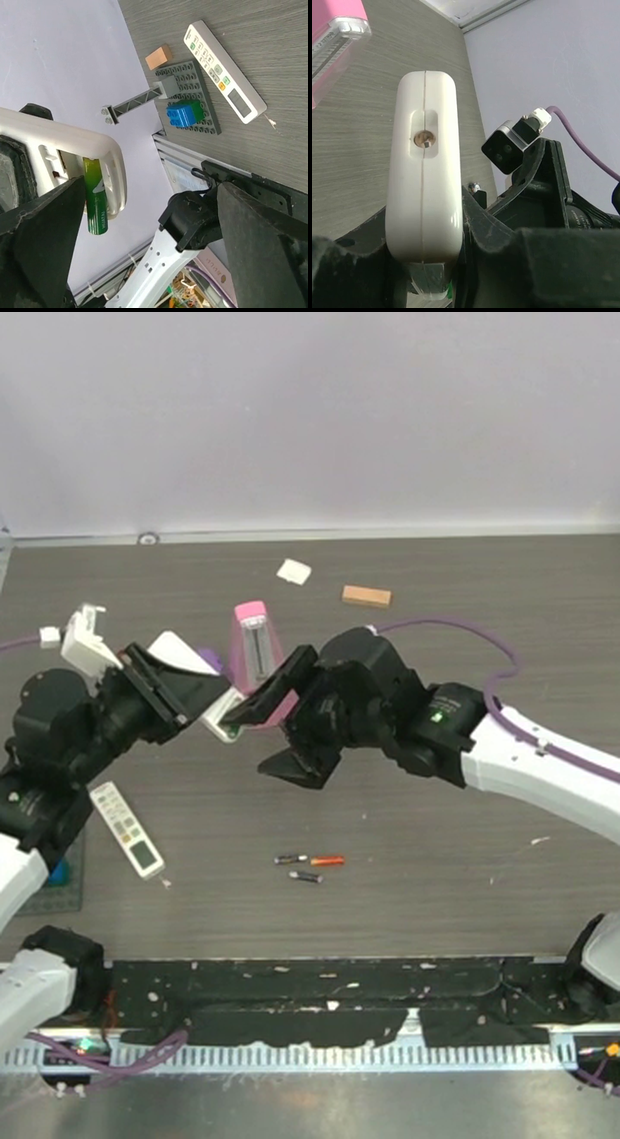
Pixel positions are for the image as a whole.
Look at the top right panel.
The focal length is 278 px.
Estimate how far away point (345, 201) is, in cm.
40.2
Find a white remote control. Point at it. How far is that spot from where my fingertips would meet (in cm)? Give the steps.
Where the fingertips would meet: at (433, 189), depth: about 14.9 cm
White remote control: at (425, 160), depth: about 6.4 cm
Ahead = object depth - fingertip depth = 6.4 - 14.9 = -8.5 cm
Right of the fingertips: about 0.0 cm
Down from the fingertips: about -1.7 cm
Total distance = sqrt(ahead^2 + right^2 + down^2) = sqrt((-8.5)^2 + 0.0^2 + (-1.7)^2) = 8.7 cm
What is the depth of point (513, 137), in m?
0.26
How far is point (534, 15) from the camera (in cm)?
80.9
